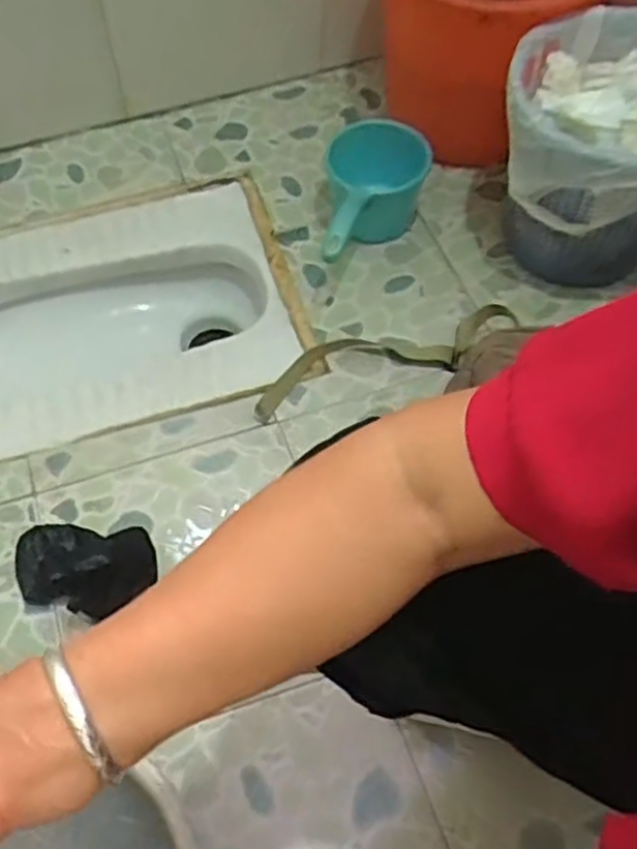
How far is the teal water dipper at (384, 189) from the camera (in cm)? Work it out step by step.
Edges: (377, 118), (377, 243)
Actual size ≈ 16.7 cm
Size in the image = 243 - 118 = 125 px
Focal length ≈ 770 px
Depth = focal length · actual size / size in the image = 770 · 16.7 / 125 = 102.9 cm
